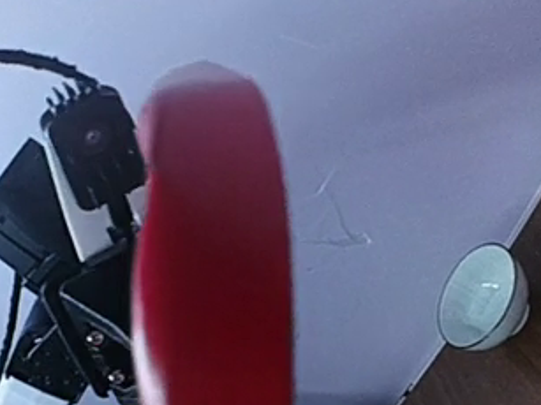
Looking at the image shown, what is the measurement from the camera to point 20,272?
1.129ft

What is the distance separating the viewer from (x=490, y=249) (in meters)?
0.59

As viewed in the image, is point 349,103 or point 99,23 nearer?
point 99,23

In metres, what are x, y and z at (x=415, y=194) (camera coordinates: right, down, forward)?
(0.165, -0.011, 0.674)

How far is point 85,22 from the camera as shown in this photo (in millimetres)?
565

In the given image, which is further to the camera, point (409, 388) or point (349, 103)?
point (409, 388)

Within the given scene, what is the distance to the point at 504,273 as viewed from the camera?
571 millimetres

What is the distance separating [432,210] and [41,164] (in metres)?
0.48

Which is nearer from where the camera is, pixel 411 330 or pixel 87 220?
pixel 87 220

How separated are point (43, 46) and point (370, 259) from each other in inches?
17.07

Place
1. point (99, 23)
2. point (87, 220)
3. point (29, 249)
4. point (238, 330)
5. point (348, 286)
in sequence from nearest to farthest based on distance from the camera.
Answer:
point (238, 330)
point (87, 220)
point (29, 249)
point (99, 23)
point (348, 286)

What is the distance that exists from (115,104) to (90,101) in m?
0.01

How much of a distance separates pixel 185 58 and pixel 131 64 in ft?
0.18

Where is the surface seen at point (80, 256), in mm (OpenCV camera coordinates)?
(-104, 28, 315)

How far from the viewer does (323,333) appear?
72.1 cm

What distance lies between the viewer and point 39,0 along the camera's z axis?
550 millimetres

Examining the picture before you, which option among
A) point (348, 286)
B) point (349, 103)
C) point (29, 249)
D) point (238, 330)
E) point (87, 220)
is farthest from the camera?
point (348, 286)

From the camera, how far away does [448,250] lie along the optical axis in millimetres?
702

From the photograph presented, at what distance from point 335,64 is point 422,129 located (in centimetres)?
12.1

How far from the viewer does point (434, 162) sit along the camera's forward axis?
0.66 m

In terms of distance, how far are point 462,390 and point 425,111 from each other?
305mm

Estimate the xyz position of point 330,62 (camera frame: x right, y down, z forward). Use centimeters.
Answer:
(6.3, -14.7, 61.6)

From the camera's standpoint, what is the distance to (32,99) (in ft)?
1.89
